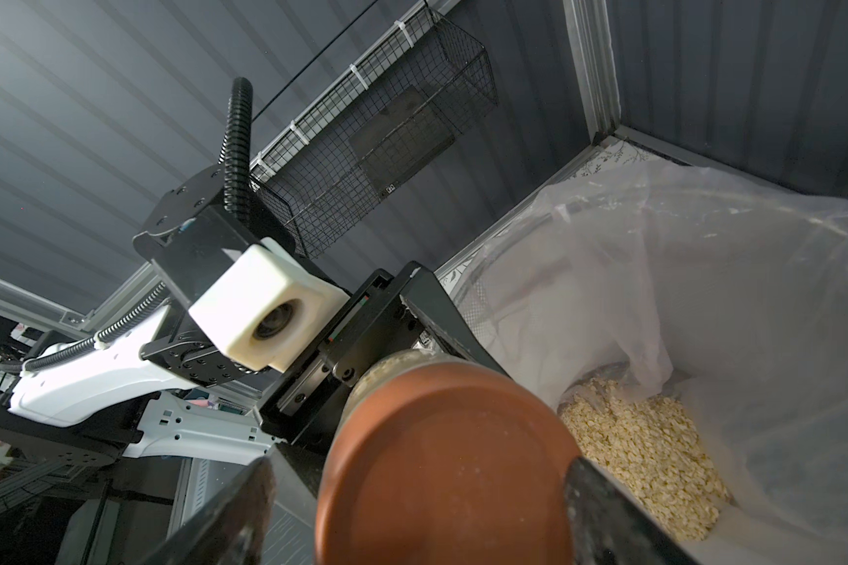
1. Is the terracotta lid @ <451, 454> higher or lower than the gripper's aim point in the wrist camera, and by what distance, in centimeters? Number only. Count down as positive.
-1.2
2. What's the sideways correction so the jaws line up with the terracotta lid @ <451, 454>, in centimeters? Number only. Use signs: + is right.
0.7
